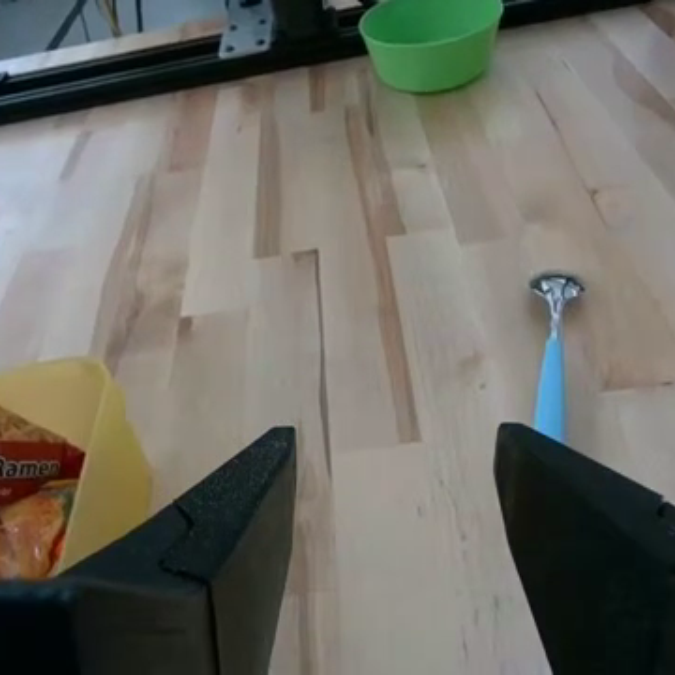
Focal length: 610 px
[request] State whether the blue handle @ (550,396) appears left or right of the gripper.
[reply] For the blue handle @ (550,396), it's right.
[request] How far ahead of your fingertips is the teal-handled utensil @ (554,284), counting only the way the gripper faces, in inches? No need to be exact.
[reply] 9 inches or so.
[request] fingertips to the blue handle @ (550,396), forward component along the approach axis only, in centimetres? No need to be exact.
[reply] 17 centimetres along the approach axis.
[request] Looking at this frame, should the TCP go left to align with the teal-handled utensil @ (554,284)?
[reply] No.
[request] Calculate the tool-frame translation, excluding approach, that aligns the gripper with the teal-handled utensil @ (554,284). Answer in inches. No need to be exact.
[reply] The gripper should go 4 inches right and 1 inch down.
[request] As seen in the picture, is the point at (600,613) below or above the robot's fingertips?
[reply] The point at (600,613) appears below the robot's fingertips in the picture.
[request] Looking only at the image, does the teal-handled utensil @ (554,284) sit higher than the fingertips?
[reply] Yes.
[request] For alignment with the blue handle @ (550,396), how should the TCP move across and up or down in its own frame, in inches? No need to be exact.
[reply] To line the gripper up with the blue handle @ (550,396) in its own frame, it should move 3 inches right and 3 inches down.
